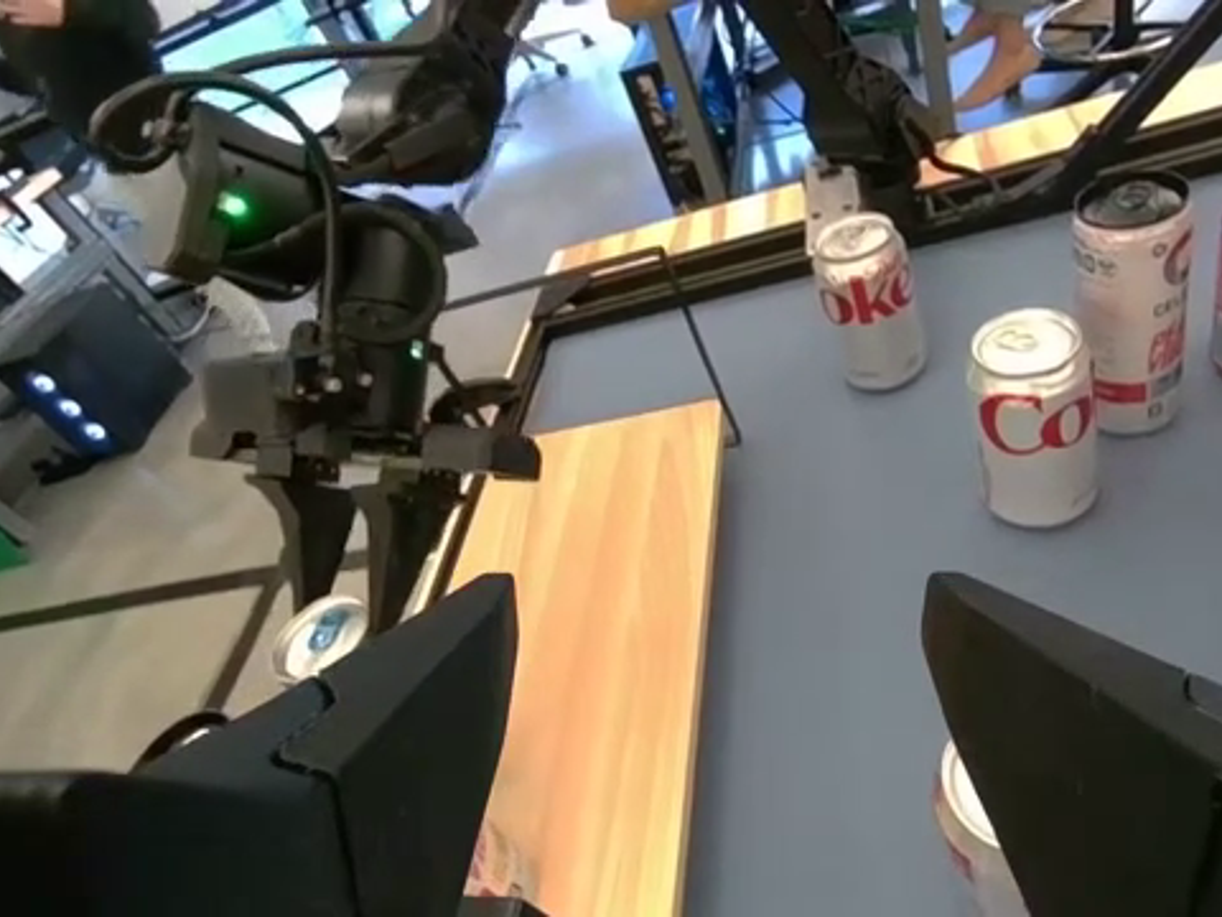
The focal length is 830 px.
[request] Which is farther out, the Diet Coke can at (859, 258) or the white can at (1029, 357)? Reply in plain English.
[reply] Of the two, the Diet Coke can at (859, 258) and the white can at (1029, 357), the farther is the Diet Coke can.
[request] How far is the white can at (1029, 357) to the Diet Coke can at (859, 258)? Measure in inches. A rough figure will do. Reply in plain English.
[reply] The direct distance between the white can at (1029, 357) and the Diet Coke can at (859, 258) works out to 7 in.
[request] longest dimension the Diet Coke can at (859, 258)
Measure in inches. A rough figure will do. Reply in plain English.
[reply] The true length of the Diet Coke can at (859, 258), not its pixel size, is 5 in.
